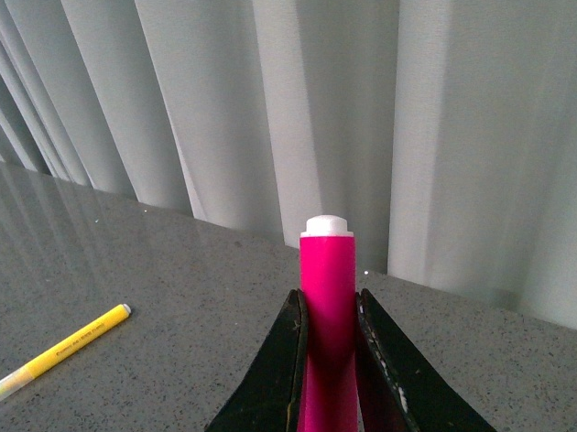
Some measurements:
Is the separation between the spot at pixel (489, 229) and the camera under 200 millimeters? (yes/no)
No.
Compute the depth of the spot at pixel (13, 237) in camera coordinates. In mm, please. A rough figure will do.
582
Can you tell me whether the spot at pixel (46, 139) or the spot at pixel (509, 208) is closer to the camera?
spot at pixel (509, 208)
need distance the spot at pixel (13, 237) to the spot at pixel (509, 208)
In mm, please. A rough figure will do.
699
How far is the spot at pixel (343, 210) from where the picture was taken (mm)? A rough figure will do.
427
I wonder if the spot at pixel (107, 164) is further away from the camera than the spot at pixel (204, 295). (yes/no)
Yes.
